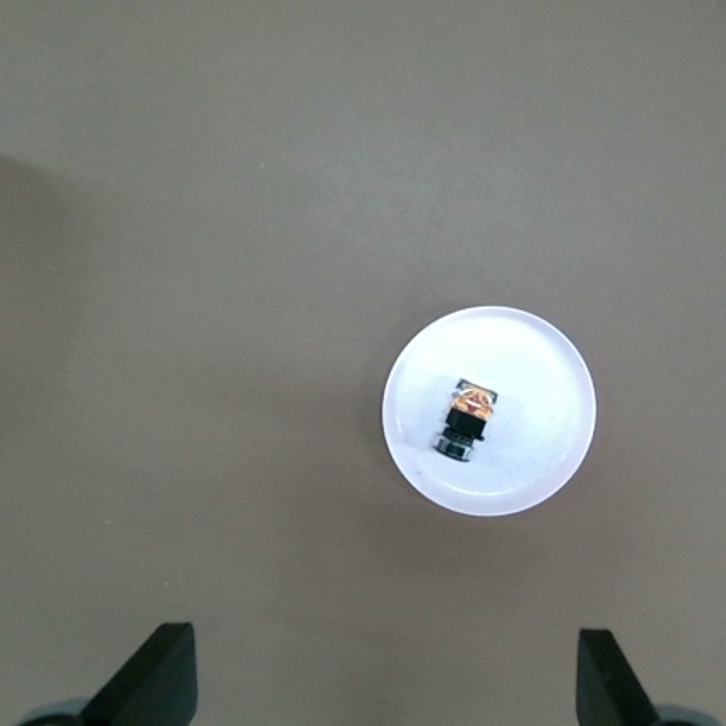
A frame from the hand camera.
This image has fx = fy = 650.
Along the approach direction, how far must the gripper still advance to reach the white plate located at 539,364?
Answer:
I'd say 16.2in.
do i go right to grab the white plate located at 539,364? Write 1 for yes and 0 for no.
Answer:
1
